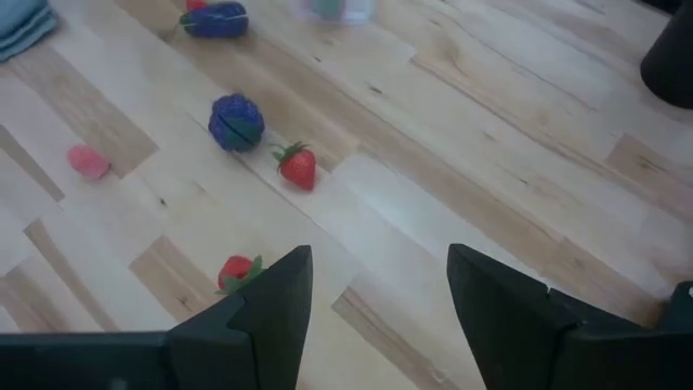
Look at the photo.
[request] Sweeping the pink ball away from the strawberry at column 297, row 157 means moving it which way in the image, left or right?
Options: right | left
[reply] left
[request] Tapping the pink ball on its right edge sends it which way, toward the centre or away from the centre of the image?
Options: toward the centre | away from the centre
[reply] away from the centre
